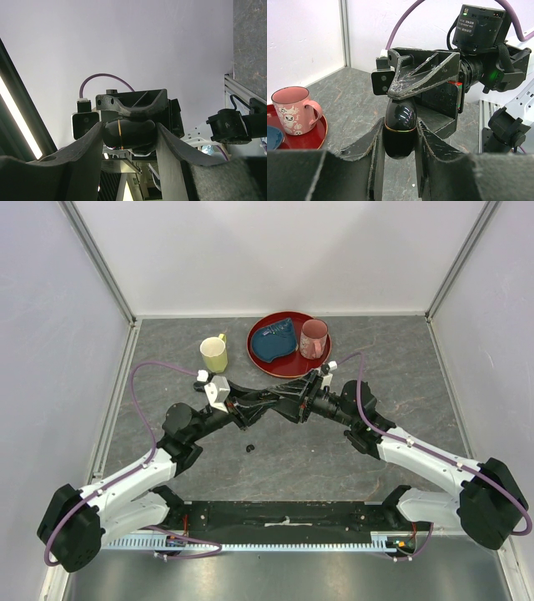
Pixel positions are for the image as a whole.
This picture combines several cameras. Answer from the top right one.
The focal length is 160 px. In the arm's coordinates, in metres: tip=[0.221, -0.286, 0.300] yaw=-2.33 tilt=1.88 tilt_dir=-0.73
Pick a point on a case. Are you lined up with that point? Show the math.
Case: pixel (399, 140)
Spot straight below the gripper: (401, 121)
Gap right in the image: about -0.001 m
Gap up in the image: about -0.034 m
Image right, in the arm's axes = (cos(yaw), sin(yaw)) = (cos(-2.33), sin(-2.33)) = (-0.688, -0.725)
Image up, in the arm's axes = (-sin(yaw), cos(yaw)) = (0.725, -0.688)
Move = gap right * image right + gap up * image up = -0.001 * (-0.688, -0.725) + (-0.034) * (0.725, -0.688) = (-0.024, 0.024) m
Target = tip + move = (0.221, -0.286) + (-0.024, 0.024) = (0.197, -0.262) m
Distance to move = sqrt((-0.024)^2 + 0.024^2) = 0.034 m
Lined up (within 0.02 m)? 0.034 >= 0.02, so no
